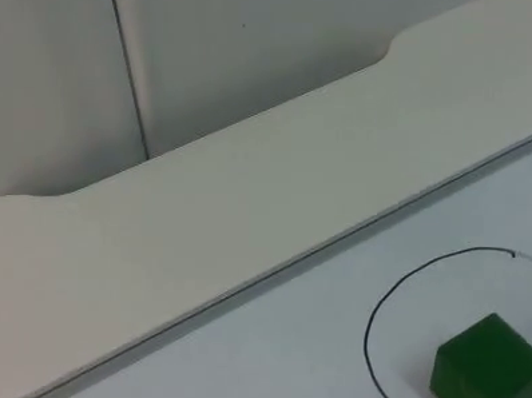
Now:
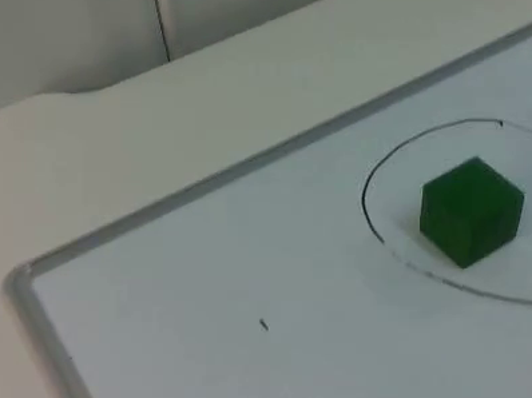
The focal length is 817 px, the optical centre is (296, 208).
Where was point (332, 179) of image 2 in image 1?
[330, 318]
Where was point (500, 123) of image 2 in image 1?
[513, 254]
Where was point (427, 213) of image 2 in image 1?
[440, 376]
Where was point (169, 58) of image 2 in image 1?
[146, 152]
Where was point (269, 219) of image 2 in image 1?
[261, 368]
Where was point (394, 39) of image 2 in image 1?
[393, 143]
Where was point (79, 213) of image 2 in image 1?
[46, 353]
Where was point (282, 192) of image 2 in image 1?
[275, 333]
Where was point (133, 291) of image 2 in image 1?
out of view
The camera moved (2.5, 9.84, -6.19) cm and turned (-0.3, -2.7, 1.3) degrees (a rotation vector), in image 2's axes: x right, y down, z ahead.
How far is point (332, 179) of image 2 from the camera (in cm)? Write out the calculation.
In image 1: (330, 318)
Lens distortion: small
Corrected for the turn = (330, 318) rotated by (0.3, 2.7, -1.3) degrees = (371, 313)
Disparity in y = 313 - 179 = 134 px
Pixels from centre = 313 - 208 = 105 px
Depth = (focal length * move down - pixels from centre * move ahead) / disparity = (817 * 9.84 - 105 * (-6.19)) / 134 = (8039.28 - (-649.95)) / 134 = 8689.23 / 134 = 64.8 cm
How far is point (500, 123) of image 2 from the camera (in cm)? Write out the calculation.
In image 1: (513, 254)
Lens distortion: small
Corrected for the turn = (513, 254) rotated by (0.3, 2.7, -1.3) degrees = (556, 245)
Disparity in y = 245 - 123 = 122 px
Pixels from centre = 245 - 208 = 37 px
Depth = (focal length * move down - pixels from centre * move ahead) / disparity = (817 * 9.84 - 37 * (-6.19)) / 122 = (8039.28 - (-229.03)) / 122 = 8268.31 / 122 = 67.8 cm
